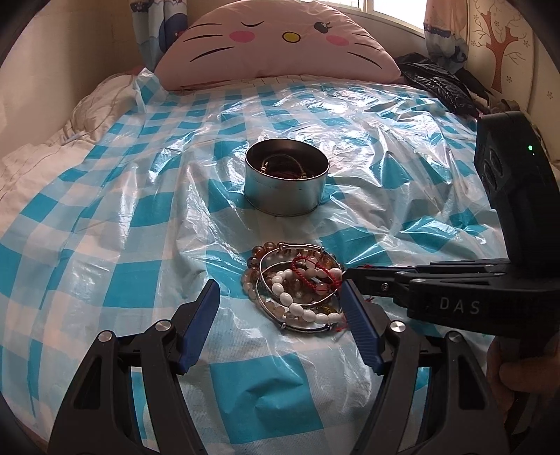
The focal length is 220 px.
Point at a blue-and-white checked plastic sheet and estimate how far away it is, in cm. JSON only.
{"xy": [140, 217], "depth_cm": 23.2}
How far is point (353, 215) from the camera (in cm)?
23.7
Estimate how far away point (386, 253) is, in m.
0.185
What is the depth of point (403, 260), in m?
0.176
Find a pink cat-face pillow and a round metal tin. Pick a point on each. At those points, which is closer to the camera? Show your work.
Pink cat-face pillow: pixel (277, 42), depth: about 62.0 cm
Round metal tin: pixel (286, 180), depth: about 20.6 cm
Compare the depths: 20.6 < 62.0
Closer to the camera: round metal tin
